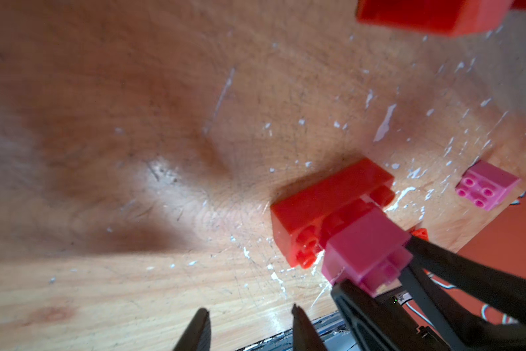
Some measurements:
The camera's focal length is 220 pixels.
- the pink brick at pixel (487, 184) left-right relation to gripper: right
- forward distance from the jaw tips along the gripper's axis to the pink brick at pixel (487, 184): 4.9 in
